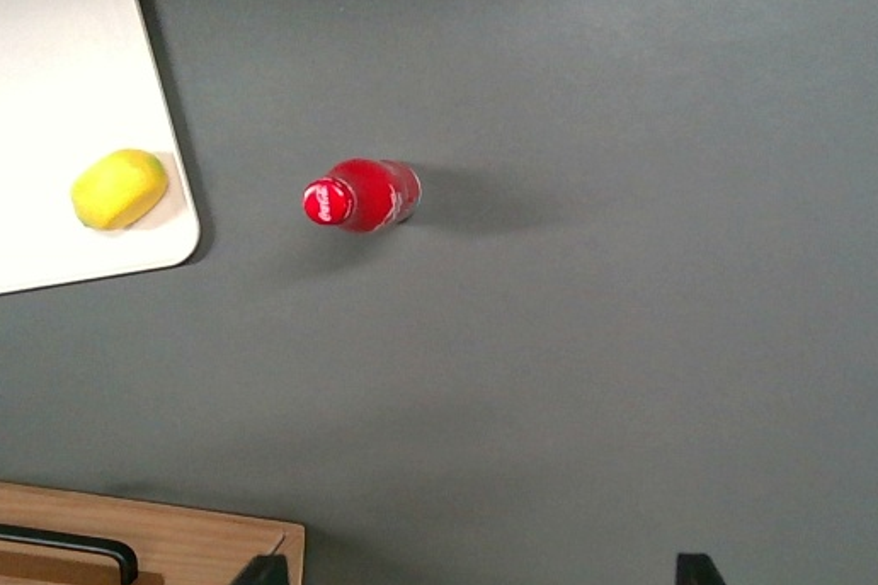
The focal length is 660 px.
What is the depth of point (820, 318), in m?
0.582
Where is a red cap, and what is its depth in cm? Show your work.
Pixel: (329, 196)
Edges: (303, 199), (353, 199)
Apparent span = 353 - 303 = 50 px
Physical span ≈ 2.9 cm
Depth = focal length × physical span / apparent span = 660 × 2.9 / 50 = 38.3 cm
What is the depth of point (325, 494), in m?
0.624
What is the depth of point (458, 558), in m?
0.641
